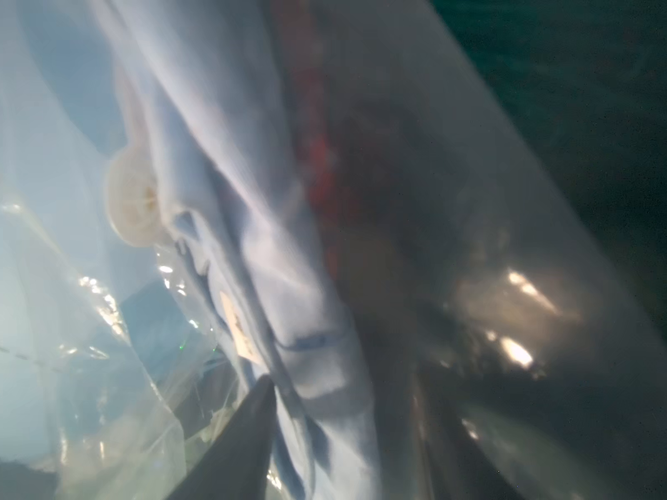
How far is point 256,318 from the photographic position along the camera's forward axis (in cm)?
8.8

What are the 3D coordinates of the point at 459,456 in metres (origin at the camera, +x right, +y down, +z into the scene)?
(0.028, 0.043, 0.064)

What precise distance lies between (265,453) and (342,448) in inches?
1.02

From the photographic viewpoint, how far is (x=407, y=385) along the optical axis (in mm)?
95

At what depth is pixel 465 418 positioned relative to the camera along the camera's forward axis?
0.09m

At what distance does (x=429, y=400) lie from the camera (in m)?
0.08

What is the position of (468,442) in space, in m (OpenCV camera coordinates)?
(0.032, 0.042, 0.067)

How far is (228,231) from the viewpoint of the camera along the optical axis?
8.4 centimetres

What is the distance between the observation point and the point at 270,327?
3.48 inches

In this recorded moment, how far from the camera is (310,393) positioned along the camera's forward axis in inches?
3.63

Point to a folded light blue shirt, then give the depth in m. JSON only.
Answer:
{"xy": [239, 217], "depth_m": 0.080}

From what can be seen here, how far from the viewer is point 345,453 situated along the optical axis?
0.319 feet

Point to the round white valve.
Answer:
(131,203)
